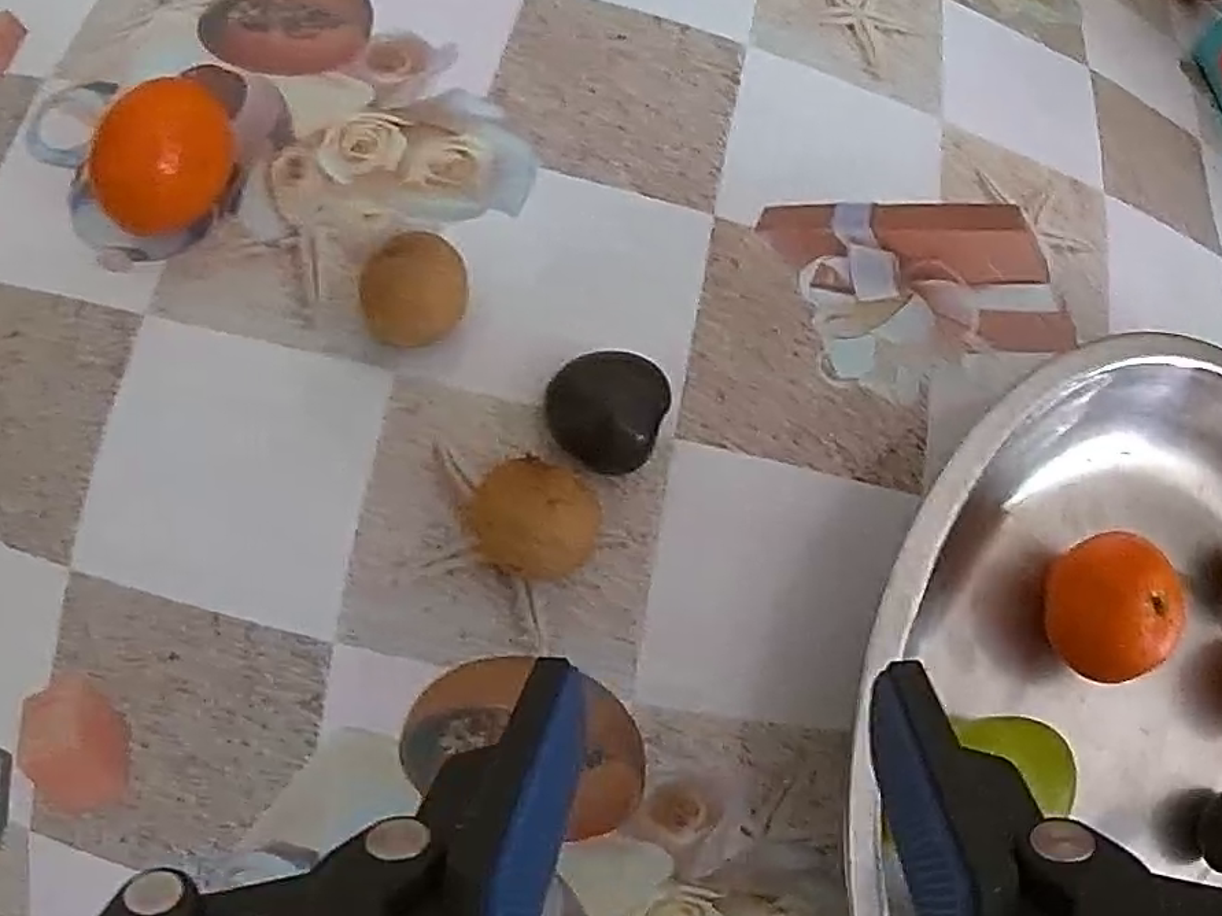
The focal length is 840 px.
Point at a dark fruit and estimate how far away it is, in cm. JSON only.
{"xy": [609, 405], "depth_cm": 17.5}
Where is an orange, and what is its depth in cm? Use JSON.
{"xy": [1112, 591], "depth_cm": 19.1}
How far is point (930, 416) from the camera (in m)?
0.22
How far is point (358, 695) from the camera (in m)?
0.16
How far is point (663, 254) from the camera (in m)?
0.21
